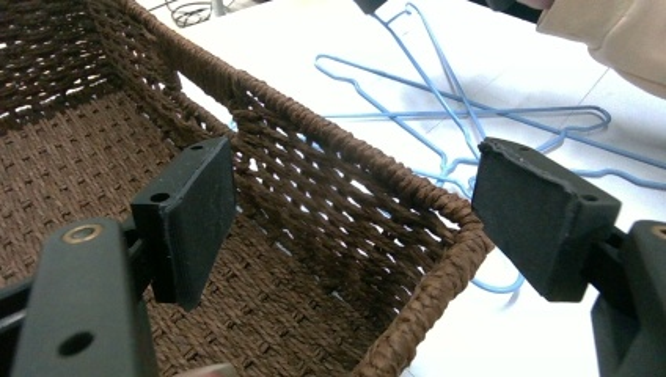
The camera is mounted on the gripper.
[request] Which is the more distant of the spot at <495, 208> and the spot at <415, 179>?
[reply] The spot at <415, 179>
[request] Is the distance from the camera to the spot at <504, 40> greater than the distance to the spot at <159, 336>? (Y/N)
[reply] Y
[request] camera-to-spot at <354, 280> minus camera-to-spot at <588, 198>?
[reply] 123 millimetres
[request] What is the depth value of the spot at <413, 168>?
[reply] 304 millimetres
[request] Say how far the spot at <415, 179> is from the spot at <413, 168>.
[reply] 180 millimetres
